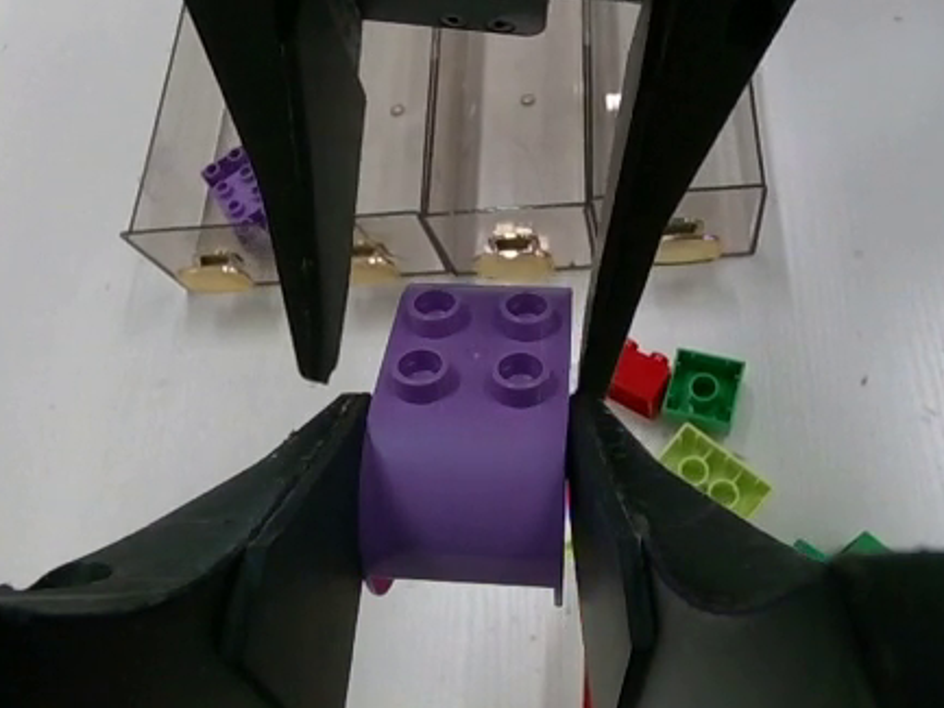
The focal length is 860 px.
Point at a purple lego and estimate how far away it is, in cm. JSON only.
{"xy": [472, 401], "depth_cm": 13.8}
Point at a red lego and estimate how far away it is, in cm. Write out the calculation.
Location: (646, 373)
Endpoints: (632, 407), (650, 354)
Size in the image = sqrt((650 - 632)^2 + (407 - 354)^2) = 56 px
Actual size ≈ 2.6 cm
Depth = focal length * actual size / size in the image = 860 * 2.6 / 56 = 39.9 cm
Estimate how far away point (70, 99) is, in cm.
56.9
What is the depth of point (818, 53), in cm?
47.1
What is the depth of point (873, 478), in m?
0.38
